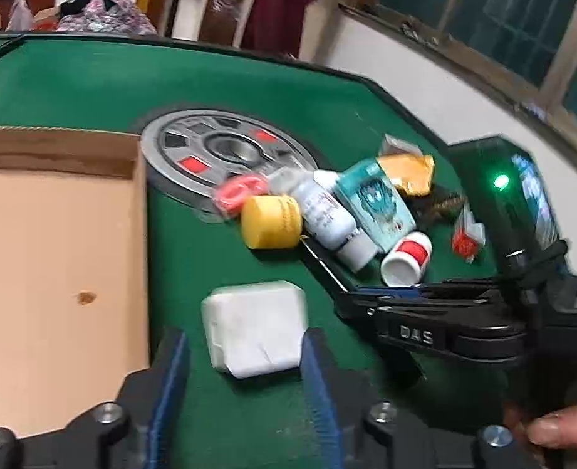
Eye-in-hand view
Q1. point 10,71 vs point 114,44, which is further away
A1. Point 114,44

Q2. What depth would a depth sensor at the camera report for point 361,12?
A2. About 190.0 centimetres

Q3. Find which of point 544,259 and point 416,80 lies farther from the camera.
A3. Point 416,80

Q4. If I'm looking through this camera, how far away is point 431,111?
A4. About 155.2 centimetres

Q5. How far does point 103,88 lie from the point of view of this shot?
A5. About 44.0 centimetres

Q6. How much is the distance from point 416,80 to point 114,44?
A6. About 141.0 centimetres

